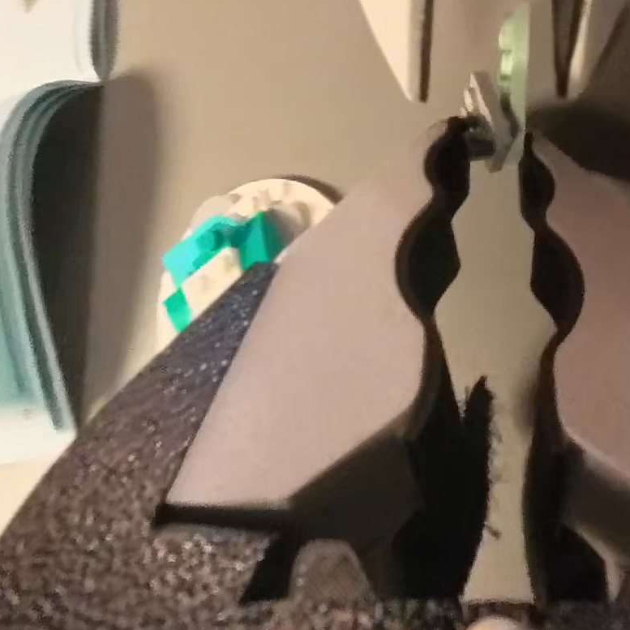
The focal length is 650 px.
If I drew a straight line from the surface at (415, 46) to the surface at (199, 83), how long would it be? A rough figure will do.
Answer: ~109 mm
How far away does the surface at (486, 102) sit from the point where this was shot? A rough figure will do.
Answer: ~120 mm
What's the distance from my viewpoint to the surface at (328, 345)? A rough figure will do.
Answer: ~86 mm
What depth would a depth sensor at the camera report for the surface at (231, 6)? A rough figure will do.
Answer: ~207 mm
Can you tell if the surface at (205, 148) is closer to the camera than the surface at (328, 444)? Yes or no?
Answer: No
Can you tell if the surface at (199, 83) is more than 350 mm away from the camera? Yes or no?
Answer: No
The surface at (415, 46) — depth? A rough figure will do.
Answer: ~117 mm
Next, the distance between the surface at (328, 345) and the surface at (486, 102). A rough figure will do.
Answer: ~64 mm
